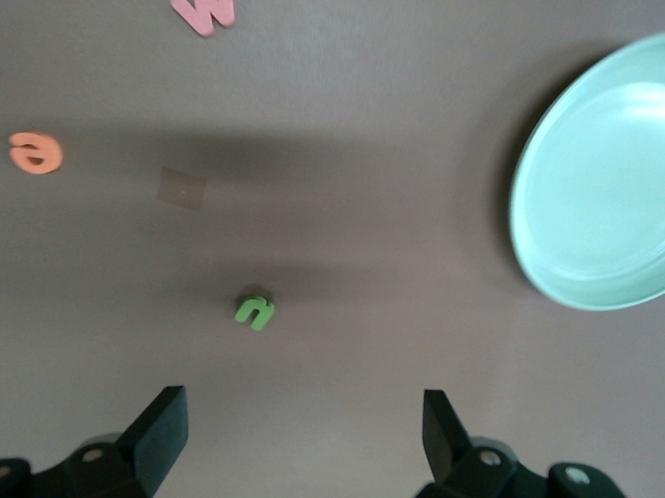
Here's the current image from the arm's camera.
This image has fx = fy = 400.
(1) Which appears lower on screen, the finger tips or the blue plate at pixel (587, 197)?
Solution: the finger tips
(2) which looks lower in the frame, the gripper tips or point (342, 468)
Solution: point (342, 468)
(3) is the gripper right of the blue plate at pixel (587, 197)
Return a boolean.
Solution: false
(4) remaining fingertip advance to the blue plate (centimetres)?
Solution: 15.1 cm
